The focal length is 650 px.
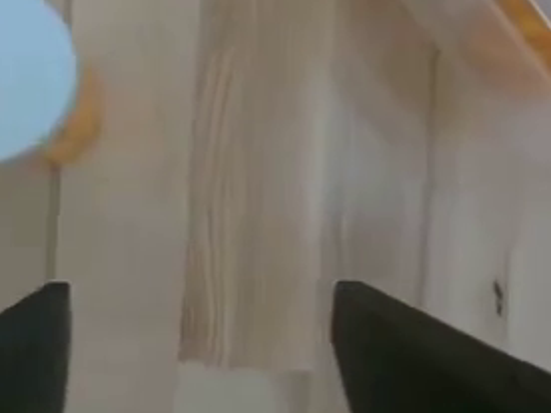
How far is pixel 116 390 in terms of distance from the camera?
0.21m

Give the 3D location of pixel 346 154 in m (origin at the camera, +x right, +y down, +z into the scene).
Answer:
(0.022, -0.017, 0.223)

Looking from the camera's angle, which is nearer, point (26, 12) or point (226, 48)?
point (26, 12)

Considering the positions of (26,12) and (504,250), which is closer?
(26,12)

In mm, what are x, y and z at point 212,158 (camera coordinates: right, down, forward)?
(-22, -16, 218)

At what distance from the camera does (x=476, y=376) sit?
7.6 centimetres

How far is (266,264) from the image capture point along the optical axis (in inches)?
8.66

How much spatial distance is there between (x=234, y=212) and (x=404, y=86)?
6.9 centimetres

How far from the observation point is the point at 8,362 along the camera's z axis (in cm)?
7.0

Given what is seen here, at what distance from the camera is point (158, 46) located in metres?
0.21

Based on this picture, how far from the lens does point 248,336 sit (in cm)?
22.0

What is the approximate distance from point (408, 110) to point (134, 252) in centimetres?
10.2

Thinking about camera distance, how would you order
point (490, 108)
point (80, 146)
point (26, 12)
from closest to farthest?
point (26, 12)
point (80, 146)
point (490, 108)

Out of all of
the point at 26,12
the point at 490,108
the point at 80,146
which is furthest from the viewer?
the point at 490,108

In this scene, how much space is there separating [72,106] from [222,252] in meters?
0.08

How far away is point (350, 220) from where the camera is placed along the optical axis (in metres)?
0.22

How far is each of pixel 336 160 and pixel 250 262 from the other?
0.144 ft

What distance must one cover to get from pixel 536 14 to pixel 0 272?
17.2cm

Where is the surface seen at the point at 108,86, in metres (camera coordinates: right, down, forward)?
(-0.057, -0.041, 0.213)

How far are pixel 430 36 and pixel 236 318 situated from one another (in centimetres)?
11.2

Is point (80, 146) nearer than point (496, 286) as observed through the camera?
Yes

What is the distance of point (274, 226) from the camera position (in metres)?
0.22

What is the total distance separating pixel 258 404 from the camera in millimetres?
220
